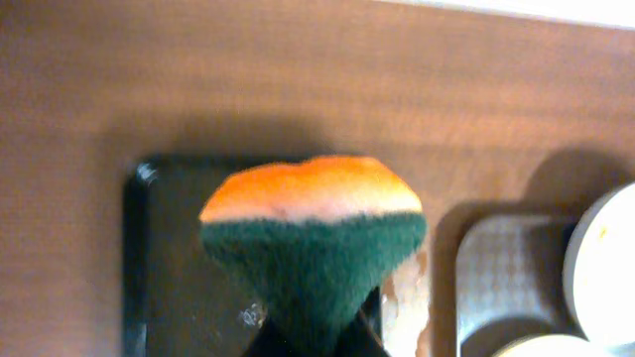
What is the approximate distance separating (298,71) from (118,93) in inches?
5.99

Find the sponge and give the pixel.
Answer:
(313,233)

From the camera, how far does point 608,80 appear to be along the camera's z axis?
36.9 centimetres

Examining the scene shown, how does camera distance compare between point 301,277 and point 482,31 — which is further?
point 482,31

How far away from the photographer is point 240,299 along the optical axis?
0.879 ft

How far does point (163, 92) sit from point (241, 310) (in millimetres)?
194

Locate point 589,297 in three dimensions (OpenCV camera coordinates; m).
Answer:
(0.287, 0.125, 0.336)

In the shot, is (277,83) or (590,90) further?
(590,90)

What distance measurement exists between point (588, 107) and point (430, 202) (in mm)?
229

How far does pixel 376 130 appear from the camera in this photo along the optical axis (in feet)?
1.01

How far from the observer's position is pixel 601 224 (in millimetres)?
328

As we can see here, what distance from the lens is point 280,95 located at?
291 mm

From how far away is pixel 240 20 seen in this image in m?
0.29

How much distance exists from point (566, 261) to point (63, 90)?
497 millimetres

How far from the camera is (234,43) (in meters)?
0.28

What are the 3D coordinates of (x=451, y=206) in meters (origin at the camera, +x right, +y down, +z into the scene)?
(0.132, 0.027, 0.316)

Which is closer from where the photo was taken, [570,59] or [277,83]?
[277,83]

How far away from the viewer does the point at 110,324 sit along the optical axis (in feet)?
0.82
